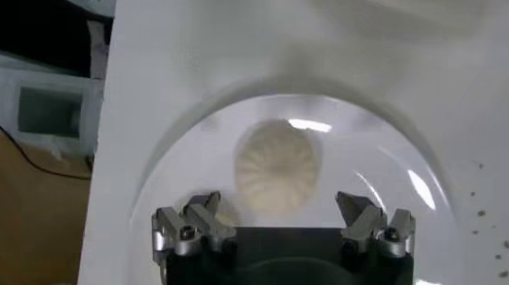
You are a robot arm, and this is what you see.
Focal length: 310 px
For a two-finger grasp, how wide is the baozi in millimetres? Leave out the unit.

87

